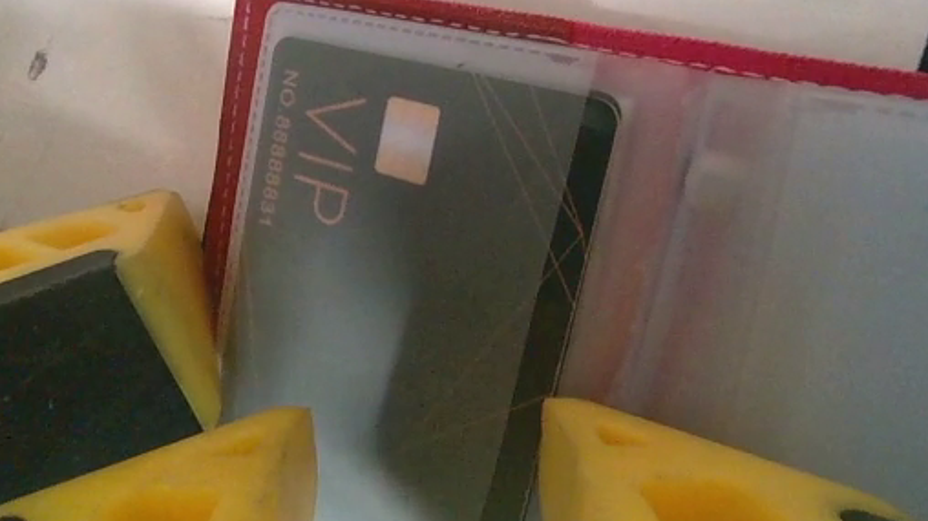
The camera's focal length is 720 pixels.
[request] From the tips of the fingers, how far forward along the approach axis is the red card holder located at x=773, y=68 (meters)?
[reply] 0.010 m ahead.
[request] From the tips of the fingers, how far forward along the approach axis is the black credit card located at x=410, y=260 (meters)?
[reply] 0.019 m ahead.
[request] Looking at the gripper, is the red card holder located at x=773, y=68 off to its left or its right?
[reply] Should be right.
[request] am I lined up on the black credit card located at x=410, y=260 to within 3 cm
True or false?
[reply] True.
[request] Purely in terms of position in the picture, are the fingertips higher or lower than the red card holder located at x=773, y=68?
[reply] The fingertips are lower in the picture.
